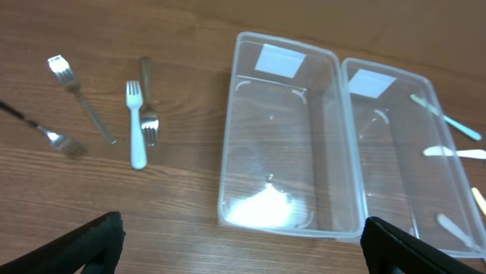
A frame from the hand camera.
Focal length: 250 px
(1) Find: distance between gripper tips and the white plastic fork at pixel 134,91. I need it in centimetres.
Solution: 39.7 centimetres
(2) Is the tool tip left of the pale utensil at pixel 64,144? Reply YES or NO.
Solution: NO
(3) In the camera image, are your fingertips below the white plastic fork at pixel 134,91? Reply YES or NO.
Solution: YES
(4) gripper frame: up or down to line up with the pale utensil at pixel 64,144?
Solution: down
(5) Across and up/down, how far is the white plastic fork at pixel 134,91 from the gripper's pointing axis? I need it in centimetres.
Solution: 19.0 centimetres to the left / 4.4 centimetres down
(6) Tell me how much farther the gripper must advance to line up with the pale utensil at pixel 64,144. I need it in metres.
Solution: 0.250 metres
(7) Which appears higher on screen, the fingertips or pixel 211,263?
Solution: the fingertips
